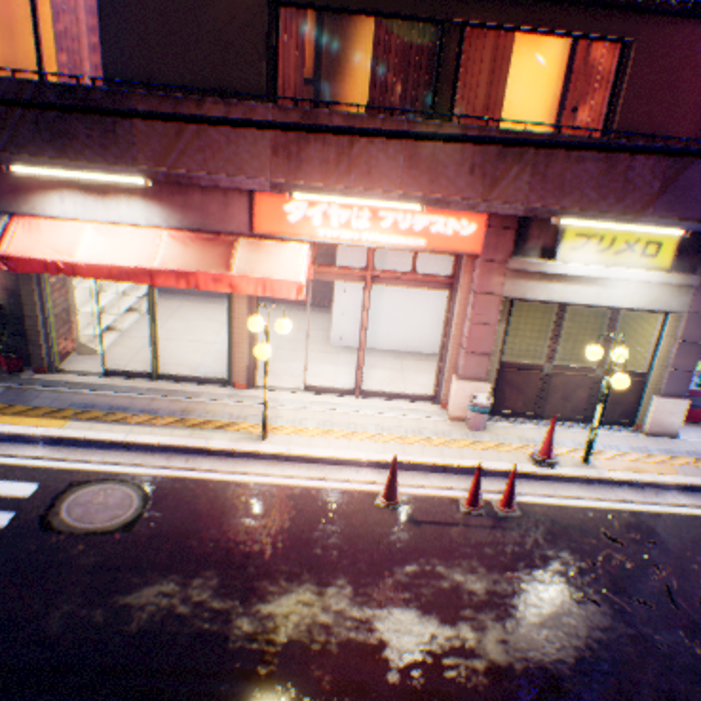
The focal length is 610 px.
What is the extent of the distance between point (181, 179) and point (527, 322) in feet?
28.4

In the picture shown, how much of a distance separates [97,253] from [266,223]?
9.58 feet

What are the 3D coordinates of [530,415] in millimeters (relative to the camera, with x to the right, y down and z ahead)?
(3677, 1331, 12197)

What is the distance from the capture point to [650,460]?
11147 mm

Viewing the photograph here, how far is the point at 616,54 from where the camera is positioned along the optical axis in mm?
10336

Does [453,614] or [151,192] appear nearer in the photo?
[453,614]

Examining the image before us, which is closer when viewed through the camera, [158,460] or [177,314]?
[158,460]

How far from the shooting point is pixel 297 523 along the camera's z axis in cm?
898

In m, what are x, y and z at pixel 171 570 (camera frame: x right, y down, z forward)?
(-2.33, 2.90, 7.88)

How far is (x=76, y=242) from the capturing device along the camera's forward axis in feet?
35.1

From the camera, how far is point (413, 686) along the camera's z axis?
21.3ft

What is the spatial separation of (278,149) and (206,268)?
2447 millimetres

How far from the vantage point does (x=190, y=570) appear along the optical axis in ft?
25.9

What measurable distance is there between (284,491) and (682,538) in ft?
21.0

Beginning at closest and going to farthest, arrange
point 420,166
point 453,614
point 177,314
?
point 453,614 → point 420,166 → point 177,314

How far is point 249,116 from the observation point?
30.3 ft

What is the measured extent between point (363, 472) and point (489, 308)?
3784mm

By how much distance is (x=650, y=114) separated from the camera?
1034 centimetres

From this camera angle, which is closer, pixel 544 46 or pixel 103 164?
pixel 103 164

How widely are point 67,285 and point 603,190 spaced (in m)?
10.5

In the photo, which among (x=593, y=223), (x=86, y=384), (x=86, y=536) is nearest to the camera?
(x=86, y=536)

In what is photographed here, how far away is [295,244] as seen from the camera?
35.8ft

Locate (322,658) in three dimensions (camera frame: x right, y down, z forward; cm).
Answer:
(-32, 352, 676)
